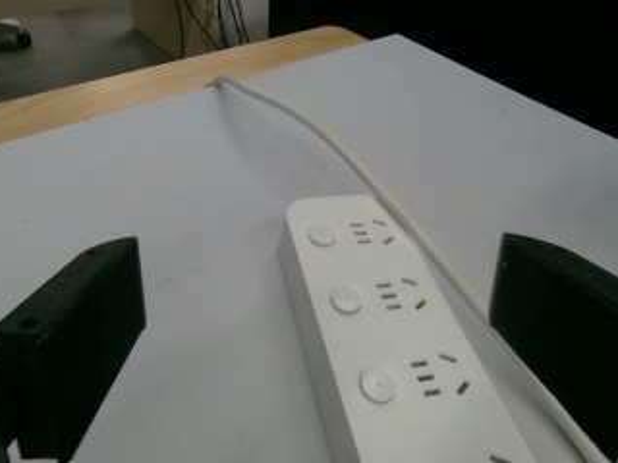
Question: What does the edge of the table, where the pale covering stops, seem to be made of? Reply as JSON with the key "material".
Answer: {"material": "wood"}

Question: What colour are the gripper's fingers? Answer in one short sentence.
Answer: The gripper's fingers are black.

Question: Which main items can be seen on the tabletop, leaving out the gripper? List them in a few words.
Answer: power strip, cable

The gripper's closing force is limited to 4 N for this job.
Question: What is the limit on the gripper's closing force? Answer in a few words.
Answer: 4 N

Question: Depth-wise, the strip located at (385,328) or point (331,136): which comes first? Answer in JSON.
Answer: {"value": "strip located at (385,328)"}

